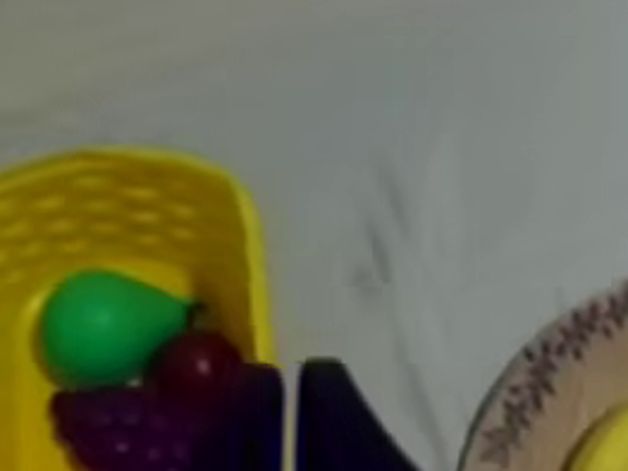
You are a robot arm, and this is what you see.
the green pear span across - 82 mm
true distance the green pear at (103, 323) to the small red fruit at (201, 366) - 60 mm
